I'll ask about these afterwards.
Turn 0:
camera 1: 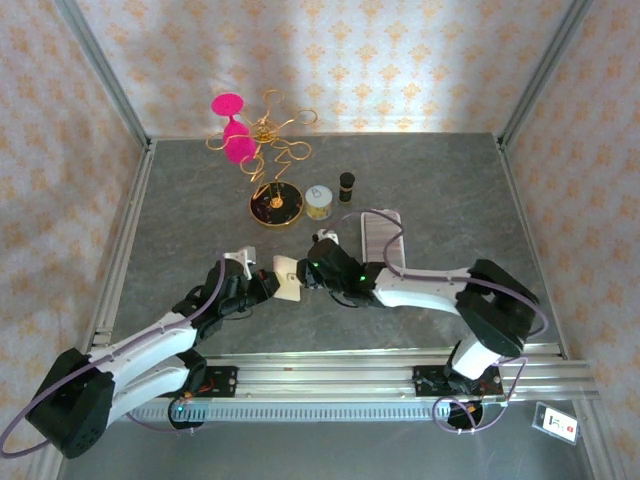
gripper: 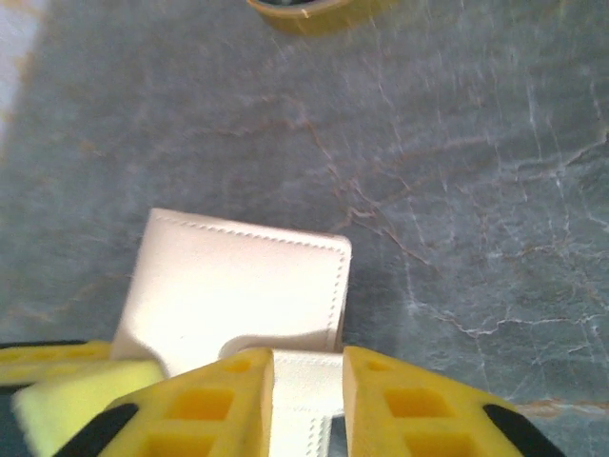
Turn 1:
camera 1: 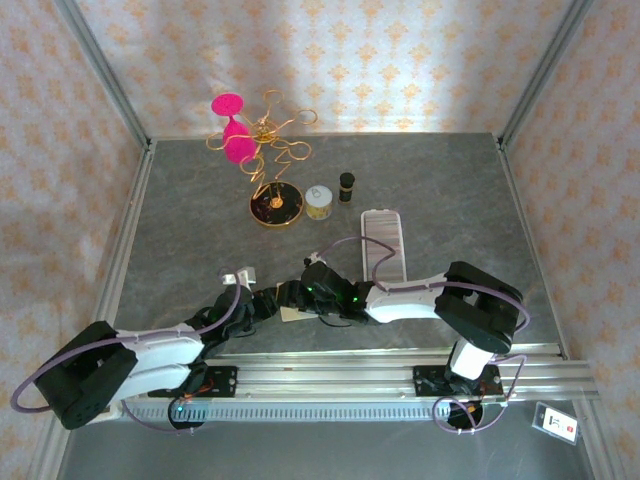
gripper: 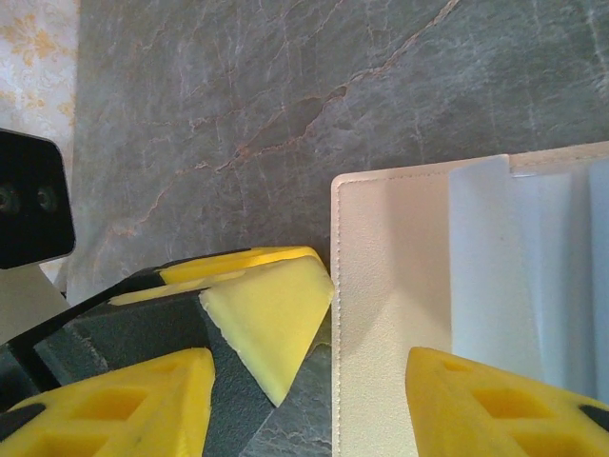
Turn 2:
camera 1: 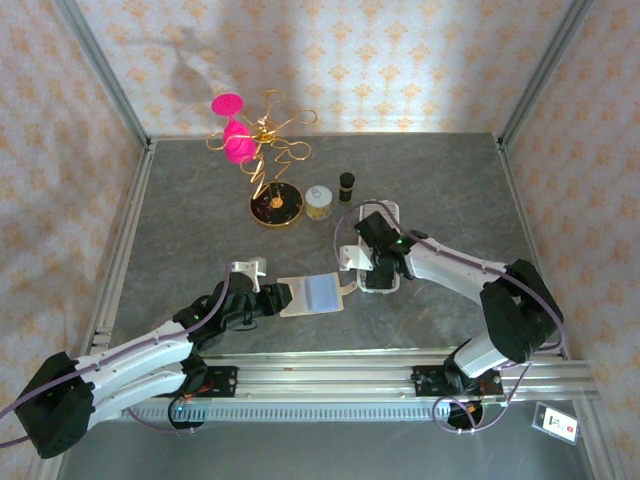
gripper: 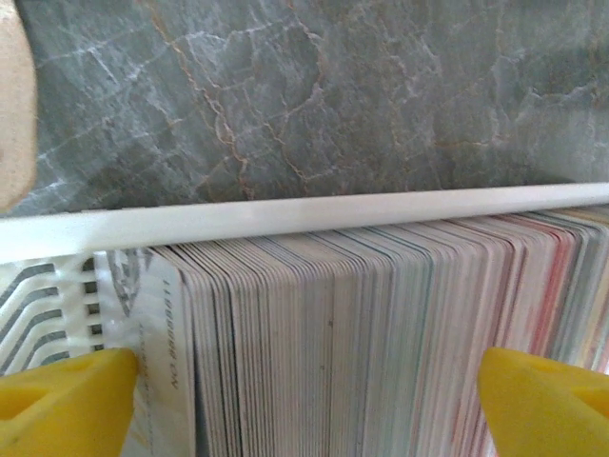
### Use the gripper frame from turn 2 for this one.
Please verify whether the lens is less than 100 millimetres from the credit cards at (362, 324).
yes

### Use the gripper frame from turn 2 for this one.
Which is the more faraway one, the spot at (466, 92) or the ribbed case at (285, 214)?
the spot at (466, 92)

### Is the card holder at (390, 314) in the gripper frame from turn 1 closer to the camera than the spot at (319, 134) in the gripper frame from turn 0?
yes

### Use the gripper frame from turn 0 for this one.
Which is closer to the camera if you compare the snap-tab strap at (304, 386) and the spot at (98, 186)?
the snap-tab strap at (304, 386)

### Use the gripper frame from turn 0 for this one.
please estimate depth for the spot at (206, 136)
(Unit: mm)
251 millimetres

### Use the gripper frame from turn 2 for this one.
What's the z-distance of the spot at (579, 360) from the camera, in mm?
131 millimetres

